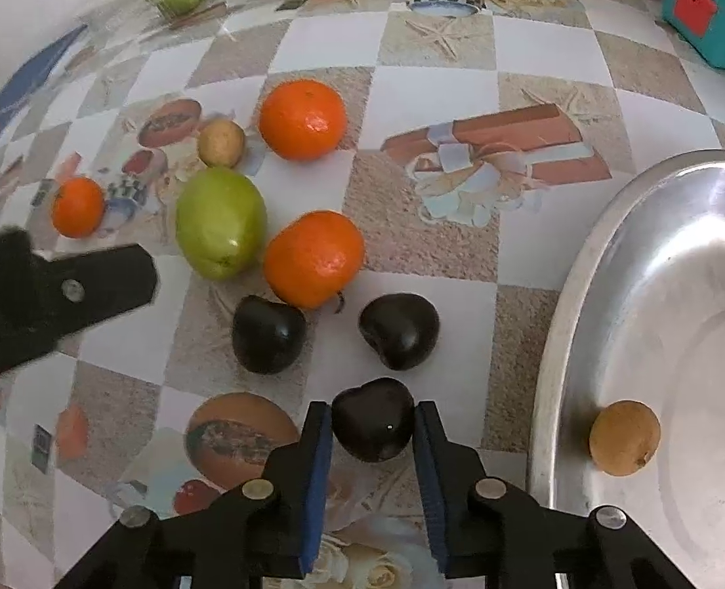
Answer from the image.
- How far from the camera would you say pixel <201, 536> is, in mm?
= 60
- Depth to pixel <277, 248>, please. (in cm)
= 13.5
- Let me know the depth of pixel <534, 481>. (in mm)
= 92
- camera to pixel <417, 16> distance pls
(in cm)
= 21.0
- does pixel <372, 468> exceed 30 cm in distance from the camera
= nope
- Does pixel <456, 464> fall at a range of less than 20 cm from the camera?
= yep
